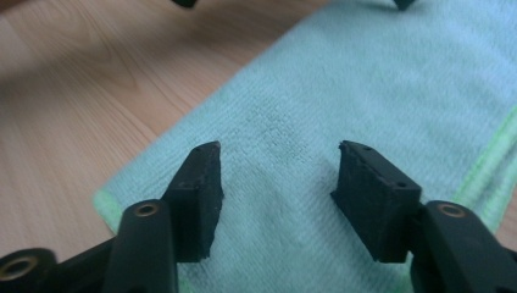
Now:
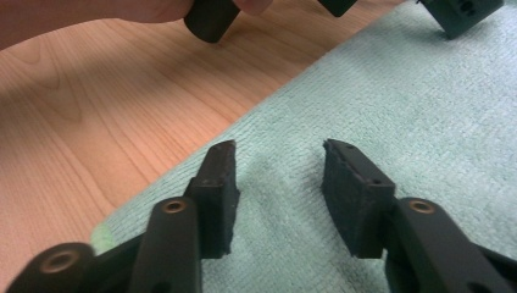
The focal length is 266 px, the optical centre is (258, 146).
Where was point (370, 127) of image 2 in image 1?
[407, 84]
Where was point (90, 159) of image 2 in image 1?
[150, 117]
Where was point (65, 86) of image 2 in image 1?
[115, 58]
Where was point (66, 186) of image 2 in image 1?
[130, 140]
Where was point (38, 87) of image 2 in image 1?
[90, 60]
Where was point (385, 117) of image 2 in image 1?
[421, 76]
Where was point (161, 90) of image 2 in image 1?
[208, 59]
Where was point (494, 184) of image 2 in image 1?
out of view
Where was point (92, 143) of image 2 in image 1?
[149, 104]
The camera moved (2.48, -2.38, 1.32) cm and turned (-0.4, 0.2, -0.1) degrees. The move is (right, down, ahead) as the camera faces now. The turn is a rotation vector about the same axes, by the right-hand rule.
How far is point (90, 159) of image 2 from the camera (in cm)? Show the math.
In image 1: (150, 117)
Lens distortion: small
Without the rotation = (150, 117) rotated by (0.4, -0.2, 0.1) degrees = (149, 115)
Parallax in x = 149 − 90 = 59 px
Pixels from centre = 149 − 258 = -109 px
Depth = (focal length × move right − pixels from centre × move ahead) ÷ parallax = (266 × 2.48 − (-109) × 1.32) ÷ 59 = (659.68 − (-143.88)) ÷ 59 = 803.56 ÷ 59 = 13.6 cm
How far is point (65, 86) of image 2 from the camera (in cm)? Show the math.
In image 1: (115, 58)
Lens distortion: small
Without the rotation = (115, 58) rotated by (0.4, -0.2, 0.1) degrees = (114, 56)
Parallax in x = 114 − 65 = 49 px
Pixels from centre = 114 − 258 = -144 px
Depth = (focal length × move right − pixels from centre × move ahead) ÷ parallax = (266 × 2.48 − (-144) × 1.32) ÷ 49 = (659.68 − (-190.08)) ÷ 49 = 849.76 ÷ 49 = 17.3 cm
